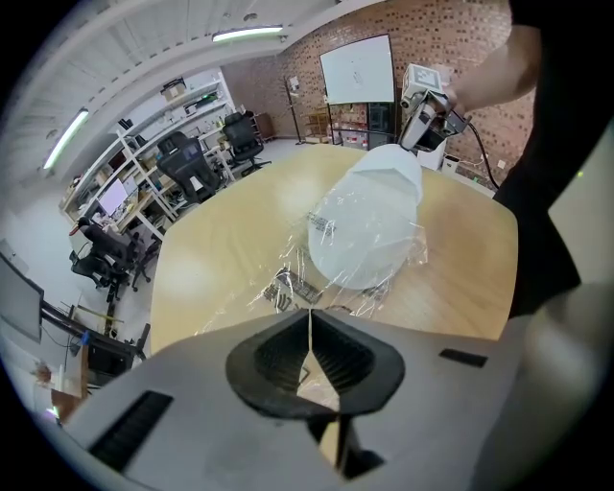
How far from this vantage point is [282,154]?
2883mm

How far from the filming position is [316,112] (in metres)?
2.520

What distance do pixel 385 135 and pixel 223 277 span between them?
2.418 meters

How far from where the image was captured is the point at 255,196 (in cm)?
31.4

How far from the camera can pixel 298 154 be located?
43.7 cm

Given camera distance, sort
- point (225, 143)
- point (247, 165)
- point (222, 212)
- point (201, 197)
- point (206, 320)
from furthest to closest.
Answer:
1. point (247, 165)
2. point (225, 143)
3. point (201, 197)
4. point (222, 212)
5. point (206, 320)

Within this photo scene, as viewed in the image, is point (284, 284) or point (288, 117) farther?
point (288, 117)

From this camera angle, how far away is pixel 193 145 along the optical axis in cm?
105.3

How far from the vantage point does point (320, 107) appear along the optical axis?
233.8 centimetres

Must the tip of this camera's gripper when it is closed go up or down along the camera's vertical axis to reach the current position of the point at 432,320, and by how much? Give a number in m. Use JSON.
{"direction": "down", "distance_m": 0.021}

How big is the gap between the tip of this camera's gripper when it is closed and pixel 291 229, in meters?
0.131

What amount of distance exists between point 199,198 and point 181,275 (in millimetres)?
1666

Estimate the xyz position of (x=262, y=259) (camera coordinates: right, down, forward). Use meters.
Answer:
(-0.061, 0.024, 0.190)

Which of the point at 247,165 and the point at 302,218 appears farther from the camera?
the point at 247,165

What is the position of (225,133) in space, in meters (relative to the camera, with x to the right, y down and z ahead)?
(-1.389, -1.852, 1.940)

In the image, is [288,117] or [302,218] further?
[288,117]

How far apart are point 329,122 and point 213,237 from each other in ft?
9.633

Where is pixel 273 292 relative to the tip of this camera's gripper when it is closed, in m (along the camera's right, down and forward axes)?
(-0.046, 0.004, 0.047)

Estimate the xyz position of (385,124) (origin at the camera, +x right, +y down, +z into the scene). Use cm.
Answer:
(106.7, -160.6, 150.3)

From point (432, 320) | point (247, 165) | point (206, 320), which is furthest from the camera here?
point (247, 165)

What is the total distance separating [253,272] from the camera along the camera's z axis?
0.588 feet

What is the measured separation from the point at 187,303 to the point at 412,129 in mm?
473

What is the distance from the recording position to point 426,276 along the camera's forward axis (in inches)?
4.93

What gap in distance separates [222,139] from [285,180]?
3.021 m

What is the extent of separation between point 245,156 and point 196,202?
118.7 cm

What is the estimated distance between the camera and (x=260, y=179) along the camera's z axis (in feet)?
1.219

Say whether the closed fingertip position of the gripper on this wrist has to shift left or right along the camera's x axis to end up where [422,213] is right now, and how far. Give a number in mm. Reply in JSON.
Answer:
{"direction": "right", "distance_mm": 162}
